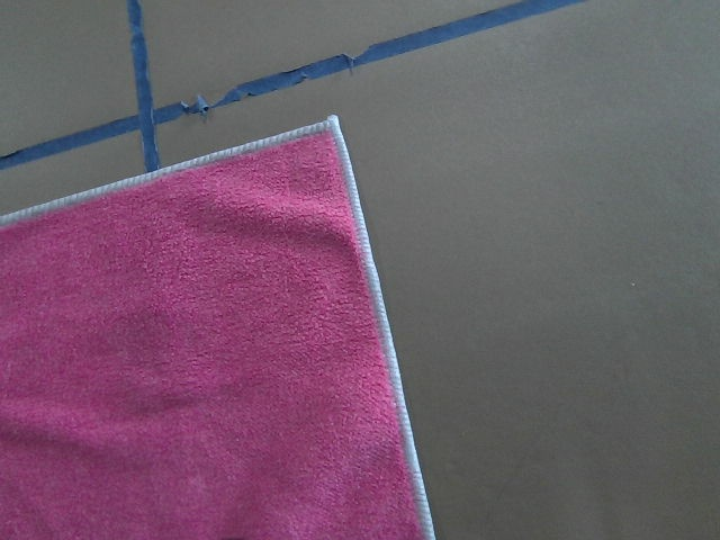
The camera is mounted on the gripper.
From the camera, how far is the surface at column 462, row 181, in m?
0.272 m

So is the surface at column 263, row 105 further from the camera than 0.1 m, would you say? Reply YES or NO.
YES

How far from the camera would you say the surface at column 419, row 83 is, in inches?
11.3 in

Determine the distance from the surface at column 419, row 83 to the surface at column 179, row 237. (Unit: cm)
15.9 cm

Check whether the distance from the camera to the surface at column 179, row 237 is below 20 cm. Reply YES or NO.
NO

